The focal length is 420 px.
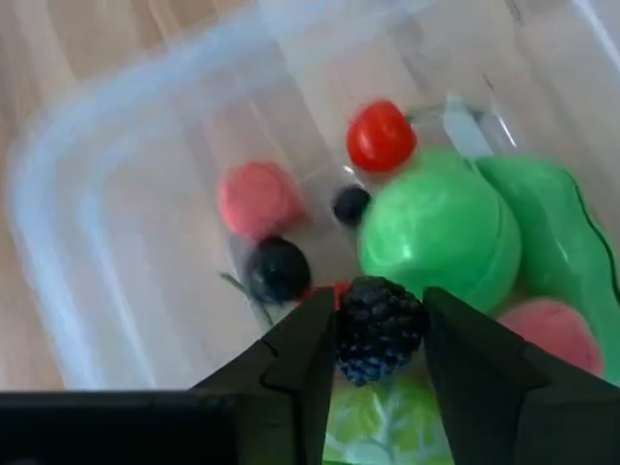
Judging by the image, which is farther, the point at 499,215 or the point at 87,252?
the point at 87,252

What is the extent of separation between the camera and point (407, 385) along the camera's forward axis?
4.89 inches

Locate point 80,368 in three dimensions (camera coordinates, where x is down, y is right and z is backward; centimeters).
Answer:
(5.5, -9.2, -17.5)

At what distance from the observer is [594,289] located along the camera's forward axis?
11.5 cm

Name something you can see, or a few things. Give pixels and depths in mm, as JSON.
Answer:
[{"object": "blackberry", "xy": [380, 330], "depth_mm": 93}]

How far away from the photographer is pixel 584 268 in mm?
116

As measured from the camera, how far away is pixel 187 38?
0.18 metres

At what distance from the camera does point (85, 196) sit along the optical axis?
18.1 cm

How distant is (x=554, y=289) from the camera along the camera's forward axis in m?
0.12

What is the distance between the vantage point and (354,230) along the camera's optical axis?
0.532 feet

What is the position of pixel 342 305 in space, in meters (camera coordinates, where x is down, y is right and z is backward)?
(0.017, 0.008, -0.098)

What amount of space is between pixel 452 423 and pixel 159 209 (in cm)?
13.8

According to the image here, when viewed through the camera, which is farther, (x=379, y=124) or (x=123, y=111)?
(x=123, y=111)

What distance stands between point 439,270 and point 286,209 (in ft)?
0.20

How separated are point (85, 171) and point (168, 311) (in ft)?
0.22

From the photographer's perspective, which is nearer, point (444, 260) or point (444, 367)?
point (444, 367)

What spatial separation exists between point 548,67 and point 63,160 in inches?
7.91

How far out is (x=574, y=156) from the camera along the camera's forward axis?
5.96 inches
